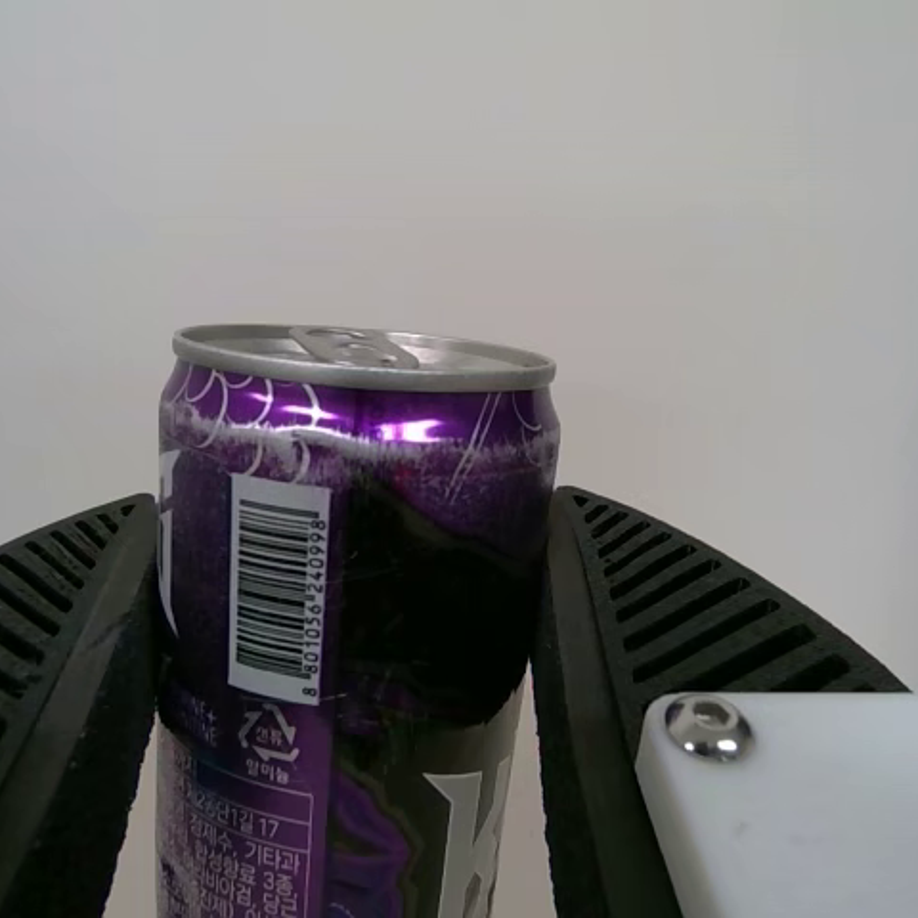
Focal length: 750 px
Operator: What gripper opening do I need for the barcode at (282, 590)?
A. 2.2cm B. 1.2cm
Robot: B
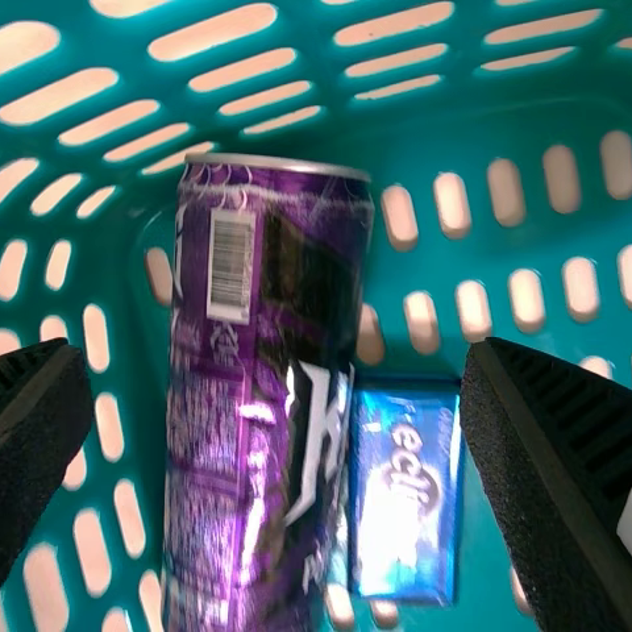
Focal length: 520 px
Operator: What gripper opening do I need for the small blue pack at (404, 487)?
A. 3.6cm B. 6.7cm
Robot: A
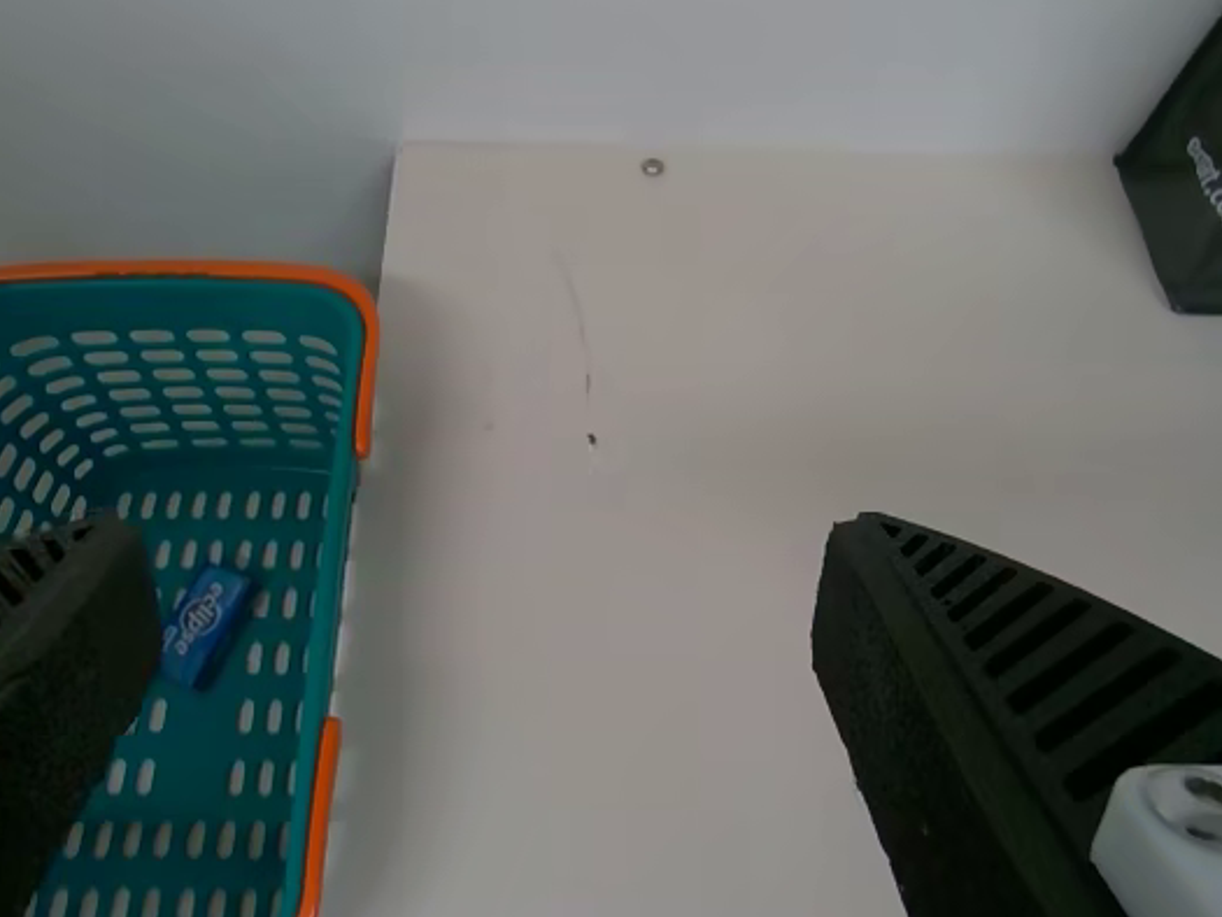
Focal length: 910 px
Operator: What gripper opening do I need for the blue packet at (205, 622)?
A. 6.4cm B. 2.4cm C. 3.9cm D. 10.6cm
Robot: C
